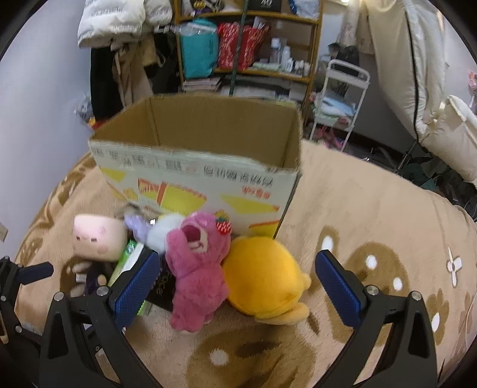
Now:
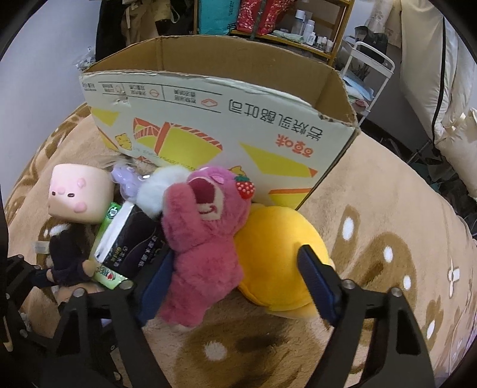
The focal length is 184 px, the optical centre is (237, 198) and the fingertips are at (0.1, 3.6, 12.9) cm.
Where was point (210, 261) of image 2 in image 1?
[201, 281]
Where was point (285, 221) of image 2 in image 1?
[262, 248]
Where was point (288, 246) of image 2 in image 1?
[266, 267]
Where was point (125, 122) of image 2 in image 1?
[131, 180]
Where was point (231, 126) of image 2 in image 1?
[208, 184]
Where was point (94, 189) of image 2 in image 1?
[112, 234]
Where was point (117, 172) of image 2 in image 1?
[128, 220]
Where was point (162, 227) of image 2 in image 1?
[165, 260]
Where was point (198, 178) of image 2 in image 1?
[187, 225]
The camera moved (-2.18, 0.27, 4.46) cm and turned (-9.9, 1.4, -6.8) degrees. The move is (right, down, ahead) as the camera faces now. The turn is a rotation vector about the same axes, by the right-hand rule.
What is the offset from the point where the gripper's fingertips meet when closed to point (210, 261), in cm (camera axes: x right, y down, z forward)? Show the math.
Match in image 1: (201, 281)
Lens distortion: too large to triangulate
Estimated depth: about 10.1 cm
Right of the camera: about -1.6 cm
Down from the camera: about 3.6 cm
From the fingertips = (right, down, depth) - fingertips = (-1.6, 3.6, 10.1) - (0.1, 3.6, 12.9) = (-1.7, 0.0, -2.8) cm
Would the fingertips close on that exact spot? maybe
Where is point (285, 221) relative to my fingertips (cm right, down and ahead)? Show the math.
Match in image 1: (262, 248)
Lens distortion: small
Corrected for the turn = (262, 248) rotated by (9.9, -1.4, 6.8) degrees = (253, 217)
Disparity in x = 253 - 285 = -32 px
Pixels from centre = 253 - 237 = 16 px
Depth = (focal length * move right - pixels from centre * move ahead) / disparity = (184 * (-2.18) - 16 * 4.46) / (-32) = (-401.12 - 71.36) / (-32) = -472.48 / (-32) = 14.8 cm
Right of the camera = (x - centre x) * depth / focal length = (285 - 237) * 14.8 / 184 = 3.9 cm
Down from the camera = (y - centre y) * depth / focal length = (221 - 198) * 14.8 / 184 = 1.9 cm
From the fingertips = (right, down, depth) - fingertips = (3.9, 1.9, 14.8) - (0.1, 3.6, 12.9) = (3.8, -1.7, 1.9) cm
Would the fingertips close on that exact spot? no
